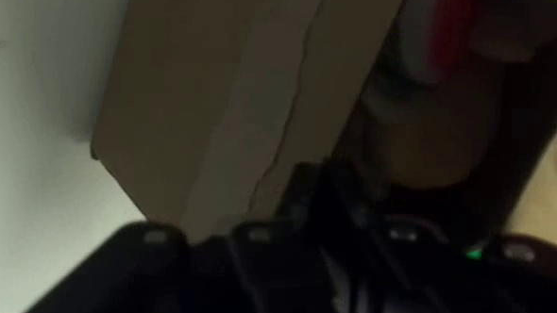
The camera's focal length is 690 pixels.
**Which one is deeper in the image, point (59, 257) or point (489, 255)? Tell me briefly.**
Point (59, 257) is further away.

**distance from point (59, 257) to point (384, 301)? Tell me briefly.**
23.6 cm or so.

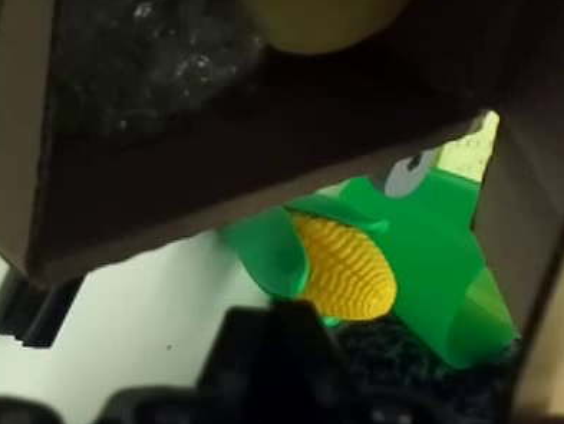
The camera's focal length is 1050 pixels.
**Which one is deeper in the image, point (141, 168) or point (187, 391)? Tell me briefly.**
Point (141, 168) is further away.

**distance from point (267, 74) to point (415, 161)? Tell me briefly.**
8.7 cm or so.

